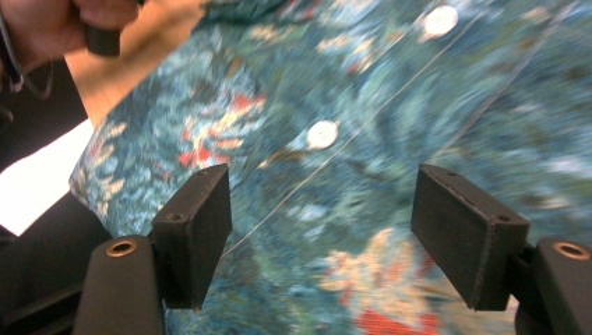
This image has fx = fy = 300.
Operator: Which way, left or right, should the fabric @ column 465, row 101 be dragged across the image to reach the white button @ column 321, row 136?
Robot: left
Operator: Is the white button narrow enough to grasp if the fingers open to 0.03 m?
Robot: yes
